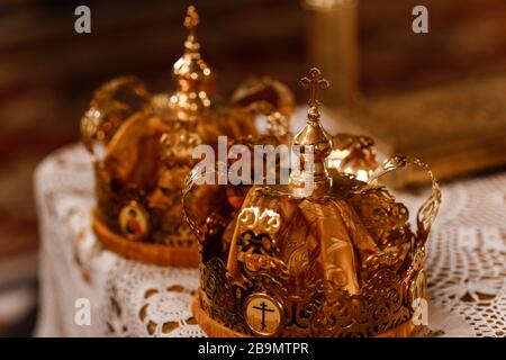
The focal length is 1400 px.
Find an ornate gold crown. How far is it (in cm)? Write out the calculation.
Location: (316, 246)
Edge pixels: (197, 296), (440, 197)
Apparent size = √((440 − 197)² + (296 − 197)²) = 262 px
Real size ≈ 21.7 cm
Distance from the camera = focal length × real size ÷ apparent size = 1400 × 21.7 ÷ 262 = 116.0 cm
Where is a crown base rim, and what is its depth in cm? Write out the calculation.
Location: (229, 333)
Edge pixels: (196, 320), (421, 331)
Apparent size = √((421 − 196)² + (331 − 320)²) = 225 px
Real size ≈ 19.1 cm
Distance from the camera = focal length × real size ÷ apparent size = 1400 × 19.1 ÷ 225 = 118.8 cm
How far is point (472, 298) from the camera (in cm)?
124.7
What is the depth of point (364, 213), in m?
1.176
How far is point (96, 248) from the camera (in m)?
1.403
